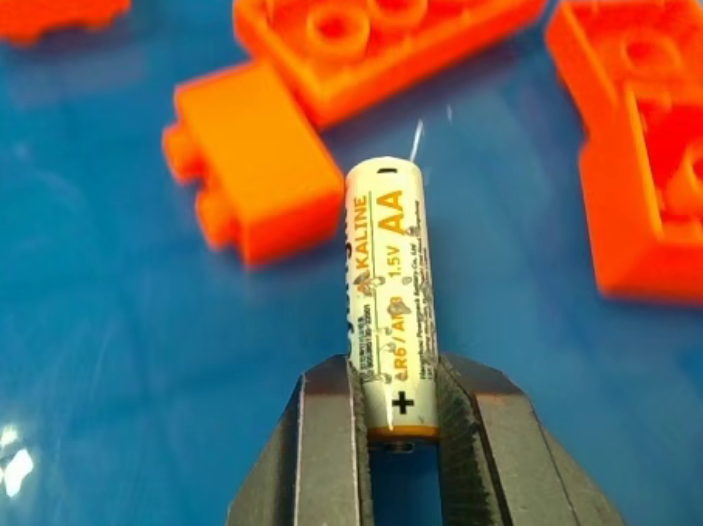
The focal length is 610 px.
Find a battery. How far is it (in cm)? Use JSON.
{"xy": [392, 291], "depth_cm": 10.1}
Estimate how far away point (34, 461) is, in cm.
10.3
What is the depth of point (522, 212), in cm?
12.9
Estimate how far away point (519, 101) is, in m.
0.14
